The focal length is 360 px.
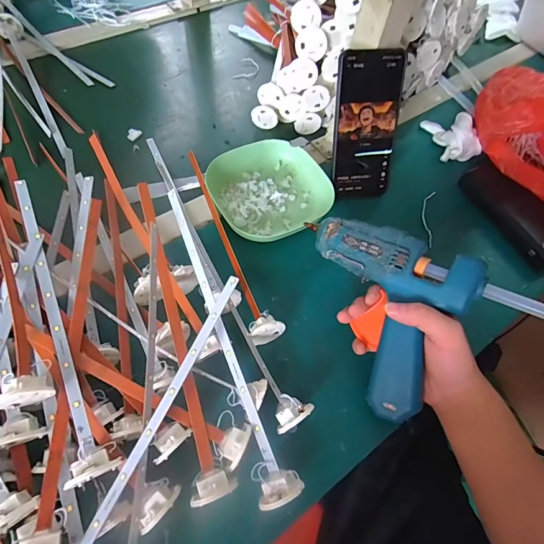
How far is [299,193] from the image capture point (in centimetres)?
46.8

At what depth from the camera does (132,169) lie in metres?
0.48

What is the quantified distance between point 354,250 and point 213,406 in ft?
0.63

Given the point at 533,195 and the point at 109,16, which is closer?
the point at 533,195

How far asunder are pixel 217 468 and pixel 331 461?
10.3cm

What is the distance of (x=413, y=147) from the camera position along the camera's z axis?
21.61 inches

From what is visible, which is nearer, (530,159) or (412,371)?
(412,371)

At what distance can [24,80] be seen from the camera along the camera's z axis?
0.55m

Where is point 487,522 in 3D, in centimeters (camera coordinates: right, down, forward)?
(20.2, 23.5, 33.7)

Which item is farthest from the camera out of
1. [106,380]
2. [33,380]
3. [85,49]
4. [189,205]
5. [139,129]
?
[85,49]

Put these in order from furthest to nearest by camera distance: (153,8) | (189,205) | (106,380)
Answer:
(153,8) > (189,205) > (106,380)

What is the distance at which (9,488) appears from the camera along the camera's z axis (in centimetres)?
26.4

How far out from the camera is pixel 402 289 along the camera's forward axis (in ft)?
1.06

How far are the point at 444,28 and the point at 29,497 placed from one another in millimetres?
708

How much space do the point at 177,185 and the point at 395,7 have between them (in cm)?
31.2

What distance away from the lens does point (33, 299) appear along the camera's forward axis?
324mm

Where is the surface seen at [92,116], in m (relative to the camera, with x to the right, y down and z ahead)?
(-0.262, -0.228, 0.526)

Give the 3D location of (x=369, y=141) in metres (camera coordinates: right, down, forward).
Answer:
(0.120, -0.160, 0.441)

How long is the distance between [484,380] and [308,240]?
221mm

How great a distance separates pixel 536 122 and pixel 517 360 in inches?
17.98

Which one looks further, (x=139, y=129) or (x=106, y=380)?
(x=139, y=129)

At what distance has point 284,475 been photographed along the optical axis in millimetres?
291

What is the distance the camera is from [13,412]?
0.905 ft
